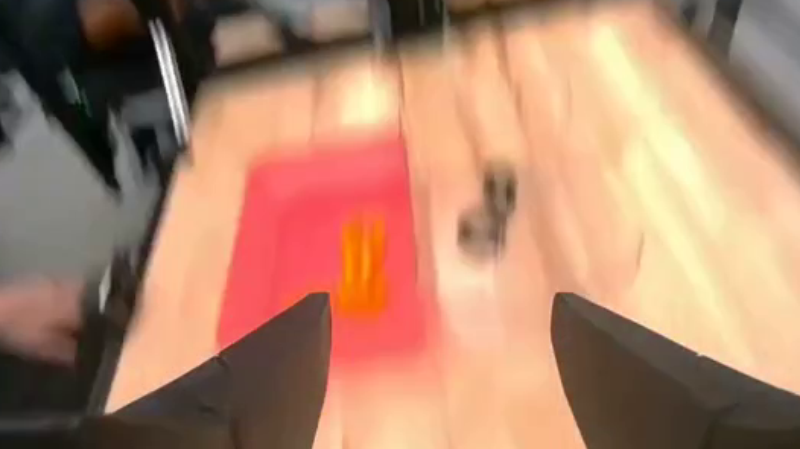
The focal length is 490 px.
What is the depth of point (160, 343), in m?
0.514
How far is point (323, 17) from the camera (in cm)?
84.2
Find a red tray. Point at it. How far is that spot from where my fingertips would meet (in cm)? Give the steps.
Where the fingertips would meet: pixel (445, 313), depth: about 10.9 cm
Red tray: pixel (320, 189), depth: about 60.4 cm
Forward = object depth - fingertip depth = 60.4 - 10.9 = 49.5 cm
Right of the fingertips: about -10.6 cm
Down from the fingertips: about -6.7 cm
Distance = sqrt(forward^2 + right^2 + down^2) = sqrt(49.5^2 + (-10.6)^2 + (-6.7)^2) = 51.1 cm
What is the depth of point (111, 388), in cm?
49.3
